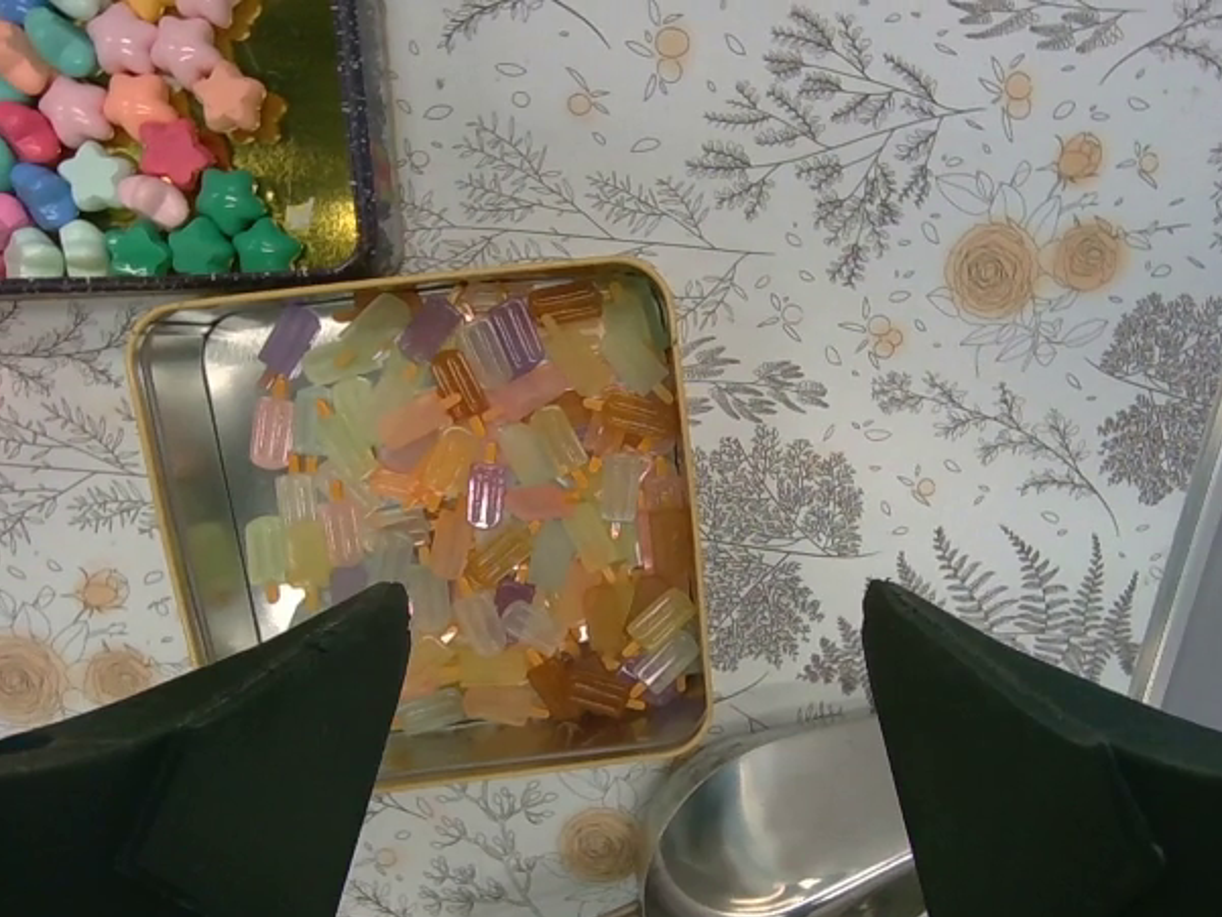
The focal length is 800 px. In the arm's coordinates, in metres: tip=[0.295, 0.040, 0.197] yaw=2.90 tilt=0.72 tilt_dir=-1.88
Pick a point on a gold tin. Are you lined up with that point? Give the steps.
Gold tin: at (192, 367)
Where the gripper would land if lowered straight down: (616, 478)
Error right in the image: about -0.162 m
Error up in the image: about 0.043 m
Image right, in the arm's axes = (cos(yaw), sin(yaw)) = (cos(2.90), sin(2.90)) = (-0.971, 0.239)
Image up, in the arm's axes = (-sin(yaw), cos(yaw)) = (-0.239, -0.971)
Move = error right * image right + error up * image up = -0.162 * (-0.971, 0.239) + 0.043 * (-0.239, -0.971) = (0.147, -0.080) m
New position = tip + move = (0.295, 0.040) + (0.147, -0.080) = (0.442, -0.040) m
Length of the move = sqrt(0.147^2 + (-0.080)^2) = 0.167 m
Lined up (within 0.02 m)? 0.167 >= 0.02, so no
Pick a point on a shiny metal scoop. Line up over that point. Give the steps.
Shiny metal scoop: at (779, 863)
Where the gripper would land if lowered straight down: (616, 478)
Error right in the image: about 0.077 m
Error up in the image: about -0.185 m
Image right, in the arm's axes = (cos(yaw), sin(yaw)) = (cos(2.90), sin(2.90)) = (-0.971, 0.239)
Image up, in the arm's axes = (-sin(yaw), cos(yaw)) = (-0.239, -0.971)
Move = error right * image right + error up * image up = 0.077 * (-0.971, 0.239) + (-0.185) * (-0.239, -0.971) = (-0.031, 0.198) m
New position = tip + move = (0.295, 0.040) + (-0.031, 0.198) = (0.264, 0.238) m
Length of the move = sqrt((-0.031)^2 + 0.198^2) = 0.200 m
Lined up already (within 0.02 m)? 0.200 >= 0.02, so no
